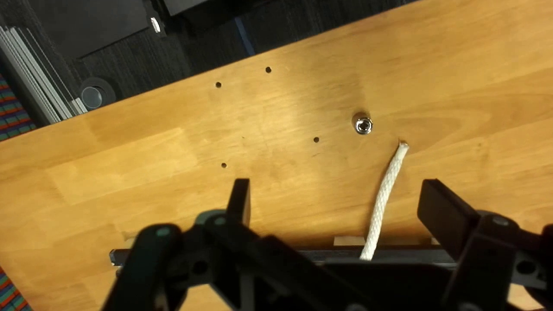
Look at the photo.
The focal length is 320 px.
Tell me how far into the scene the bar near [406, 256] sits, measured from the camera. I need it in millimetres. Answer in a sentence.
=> The scene depth at the bar near [406, 256] is 512 millimeters.
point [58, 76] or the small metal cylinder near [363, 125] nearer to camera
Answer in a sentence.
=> Looking at point [58, 76] and the small metal cylinder near [363, 125], what sits nearer the lens is the small metal cylinder near [363, 125].
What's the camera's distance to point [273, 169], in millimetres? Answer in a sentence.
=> The camera sees point [273, 169] at a depth of 535 millimeters.
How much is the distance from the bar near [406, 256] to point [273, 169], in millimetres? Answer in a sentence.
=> The distance from the bar near [406, 256] to point [273, 169] is 257 millimeters.
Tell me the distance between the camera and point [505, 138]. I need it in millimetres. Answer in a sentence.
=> Measured from the camera, point [505, 138] is 489 millimeters away.
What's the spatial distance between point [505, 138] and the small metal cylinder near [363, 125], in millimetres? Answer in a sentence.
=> Between point [505, 138] and the small metal cylinder near [363, 125], the distance is 224 millimeters.
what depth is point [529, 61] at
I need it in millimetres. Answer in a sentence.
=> Point [529, 61] sits 449 millimeters from the camera.
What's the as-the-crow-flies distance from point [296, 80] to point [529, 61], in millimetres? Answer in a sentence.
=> The distance separating point [296, 80] and point [529, 61] is roughly 331 millimeters.
